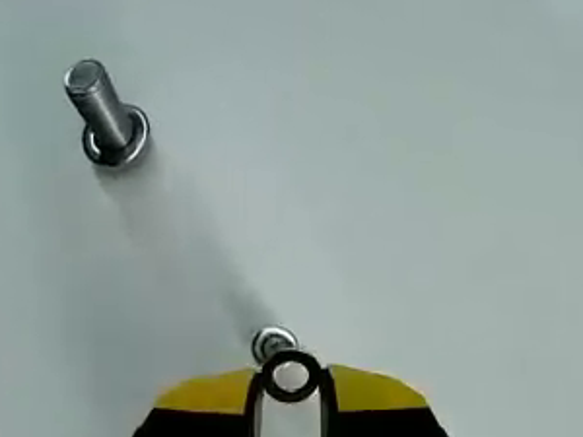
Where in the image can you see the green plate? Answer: no green plate in this image
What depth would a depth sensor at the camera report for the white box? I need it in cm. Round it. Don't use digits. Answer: not in view
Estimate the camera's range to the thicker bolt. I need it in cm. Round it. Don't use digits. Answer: sixteen centimetres
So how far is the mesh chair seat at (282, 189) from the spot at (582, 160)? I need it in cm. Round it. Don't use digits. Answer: not in this picture
